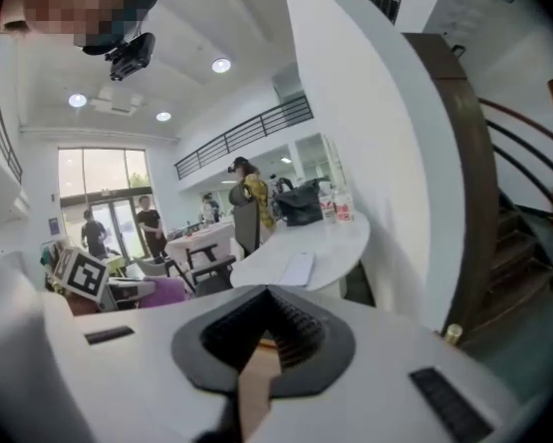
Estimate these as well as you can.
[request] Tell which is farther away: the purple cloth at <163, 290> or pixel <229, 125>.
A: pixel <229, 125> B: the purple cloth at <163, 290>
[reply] A: pixel <229, 125>
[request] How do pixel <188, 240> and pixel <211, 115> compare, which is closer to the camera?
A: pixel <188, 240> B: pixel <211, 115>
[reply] A: pixel <188, 240>
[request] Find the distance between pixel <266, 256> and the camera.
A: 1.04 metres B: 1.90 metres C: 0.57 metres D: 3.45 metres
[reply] C: 0.57 metres
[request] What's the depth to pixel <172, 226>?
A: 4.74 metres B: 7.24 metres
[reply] A: 4.74 metres
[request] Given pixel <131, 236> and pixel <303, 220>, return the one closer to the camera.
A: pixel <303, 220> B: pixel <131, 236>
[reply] A: pixel <303, 220>
